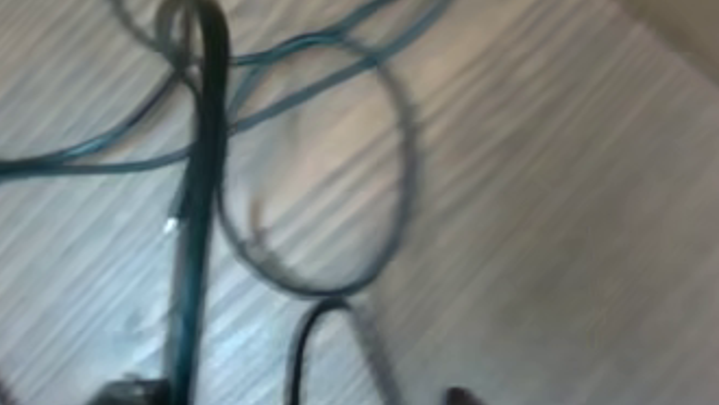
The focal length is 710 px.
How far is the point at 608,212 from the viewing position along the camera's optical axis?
0.320m

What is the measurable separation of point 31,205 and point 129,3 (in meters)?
0.104

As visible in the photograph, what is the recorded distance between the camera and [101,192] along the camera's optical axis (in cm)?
31.2

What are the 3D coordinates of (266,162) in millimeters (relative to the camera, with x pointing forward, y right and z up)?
(316, -42, 18)

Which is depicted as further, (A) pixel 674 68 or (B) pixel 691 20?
(A) pixel 674 68

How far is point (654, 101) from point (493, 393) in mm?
147

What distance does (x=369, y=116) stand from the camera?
1.046ft

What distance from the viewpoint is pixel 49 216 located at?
12.23 inches

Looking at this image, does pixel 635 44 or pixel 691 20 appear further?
pixel 635 44

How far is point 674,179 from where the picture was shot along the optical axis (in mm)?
322

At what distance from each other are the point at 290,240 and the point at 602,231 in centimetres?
13.6

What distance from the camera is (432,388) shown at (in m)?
0.313

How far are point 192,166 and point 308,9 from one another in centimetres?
8.9

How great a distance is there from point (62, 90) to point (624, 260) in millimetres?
263

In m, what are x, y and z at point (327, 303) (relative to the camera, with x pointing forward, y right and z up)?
(0.313, -0.014, -0.044)

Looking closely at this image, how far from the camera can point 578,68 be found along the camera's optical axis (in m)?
0.324

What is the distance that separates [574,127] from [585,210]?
3.7 centimetres

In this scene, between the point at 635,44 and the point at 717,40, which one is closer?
the point at 717,40

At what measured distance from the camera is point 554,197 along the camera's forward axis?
320mm

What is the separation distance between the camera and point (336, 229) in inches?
12.41

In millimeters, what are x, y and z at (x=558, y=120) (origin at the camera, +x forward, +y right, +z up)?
(322, 88, 37)
